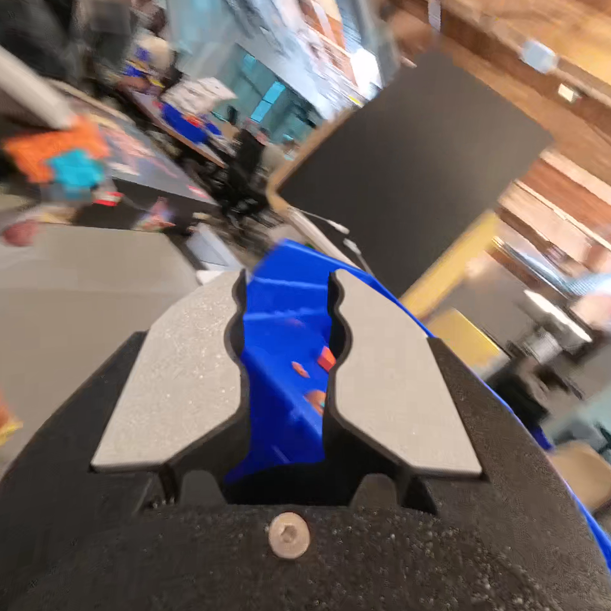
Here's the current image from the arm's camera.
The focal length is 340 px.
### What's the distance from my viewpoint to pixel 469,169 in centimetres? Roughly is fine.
58 cm.

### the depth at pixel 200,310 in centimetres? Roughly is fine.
10 cm.

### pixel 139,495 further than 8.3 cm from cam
No.

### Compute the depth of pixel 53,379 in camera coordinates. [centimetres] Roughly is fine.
23 cm.

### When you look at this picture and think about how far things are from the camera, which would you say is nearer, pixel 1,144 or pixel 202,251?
Pixel 1,144.

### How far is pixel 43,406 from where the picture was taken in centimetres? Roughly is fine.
21 cm.

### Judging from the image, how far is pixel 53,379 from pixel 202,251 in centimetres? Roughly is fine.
41 cm.

